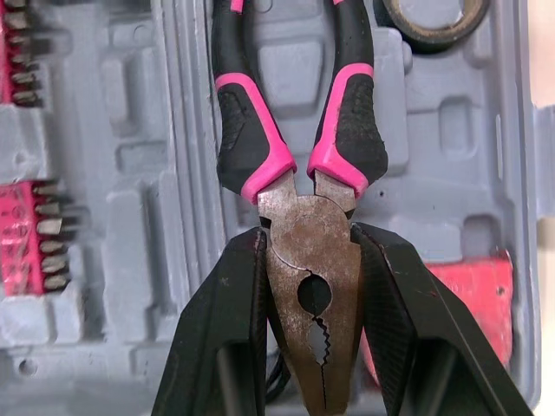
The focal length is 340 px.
What's the depth of pixel (387, 393) in this frame?
0.070m
Check whether the distance from the camera to pixel (62, 123) exceeds 0.07m. Yes or no?
yes
Is pixel (277, 237) farther from the camera than pixel (117, 146), or is it the other way around?
pixel (117, 146)
Which of these is closer to the viewer: pixel (88, 86) or pixel (343, 232)?
pixel (343, 232)
How far back from the lens is pixel (452, 234)?
0.137m
